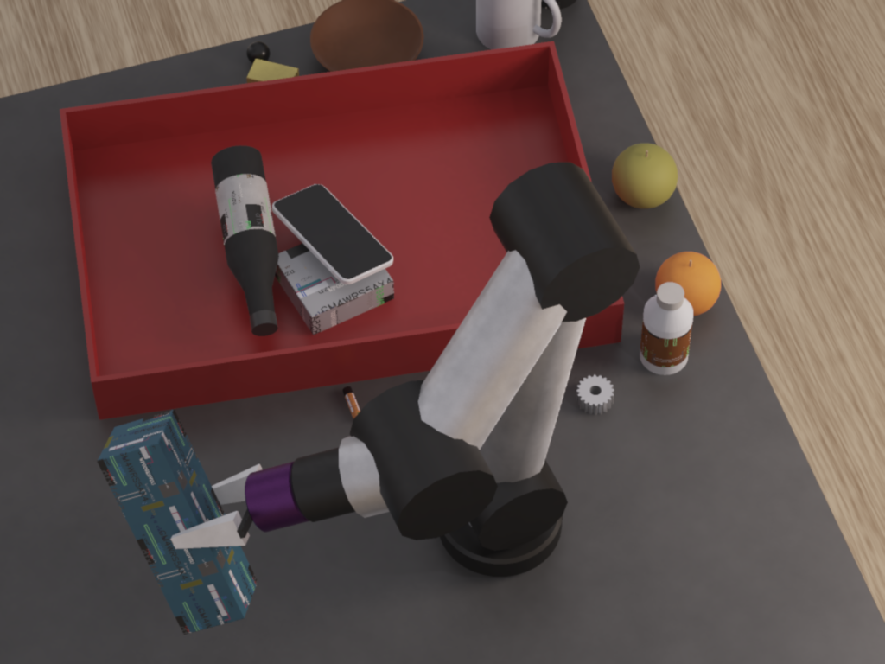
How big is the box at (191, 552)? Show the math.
Actual size ≈ 21.9 cm
Edges: (129, 423), (226, 623)
Apparent size = √((226 − 129)² + (623 − 423)²) = 222 px
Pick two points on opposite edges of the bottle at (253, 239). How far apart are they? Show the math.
Actual size ≈ 5.9 cm
Edges: (224, 245), (275, 236)
Apparent size = √((275 − 224)² + (245 − 236)²) = 52 px
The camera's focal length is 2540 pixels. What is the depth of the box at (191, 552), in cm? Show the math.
Distance = focal length × actual size / apparent size = 2540 × 21.9 / 222 = 250.6 cm
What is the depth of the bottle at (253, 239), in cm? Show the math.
Distance = focal length × actual size / apparent size = 2540 × 5.9 / 52 = 288.2 cm
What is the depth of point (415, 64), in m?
3.060
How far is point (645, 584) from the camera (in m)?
2.728
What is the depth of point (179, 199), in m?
3.034
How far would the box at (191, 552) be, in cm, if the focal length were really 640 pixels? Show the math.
Distance = focal length × actual size / apparent size = 640 × 21.9 / 222 = 63.1 cm
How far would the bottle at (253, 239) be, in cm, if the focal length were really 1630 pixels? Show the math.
Distance = focal length × actual size / apparent size = 1630 × 5.9 / 52 = 184.9 cm
